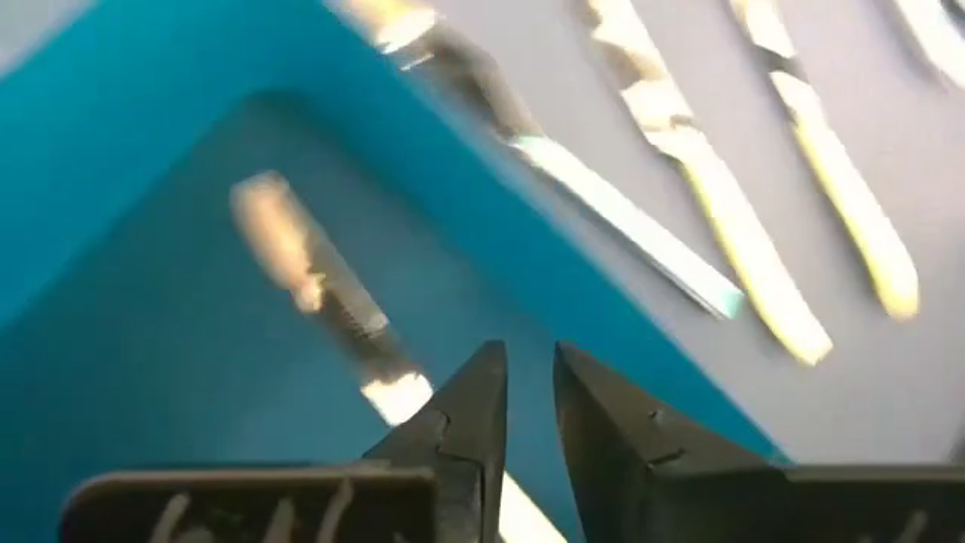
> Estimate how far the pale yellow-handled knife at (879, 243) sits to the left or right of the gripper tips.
18.6 cm right.
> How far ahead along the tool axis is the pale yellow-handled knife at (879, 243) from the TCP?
Approx. 13.7 cm.
